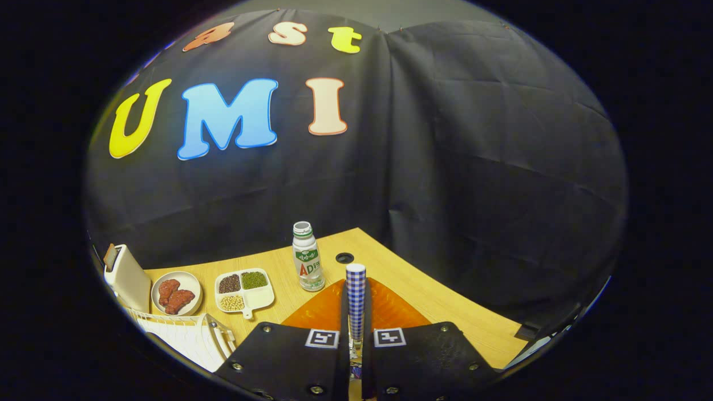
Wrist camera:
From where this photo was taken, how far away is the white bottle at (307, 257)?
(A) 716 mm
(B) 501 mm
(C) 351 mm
C
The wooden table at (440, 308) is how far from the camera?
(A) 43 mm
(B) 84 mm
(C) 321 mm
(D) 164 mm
C
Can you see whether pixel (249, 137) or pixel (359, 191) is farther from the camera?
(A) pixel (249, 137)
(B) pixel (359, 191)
B
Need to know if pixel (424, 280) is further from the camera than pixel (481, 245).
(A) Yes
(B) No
B
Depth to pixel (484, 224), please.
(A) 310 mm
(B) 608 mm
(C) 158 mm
B
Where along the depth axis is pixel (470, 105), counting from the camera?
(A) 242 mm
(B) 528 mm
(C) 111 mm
B
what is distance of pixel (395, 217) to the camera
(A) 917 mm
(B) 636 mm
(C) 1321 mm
A
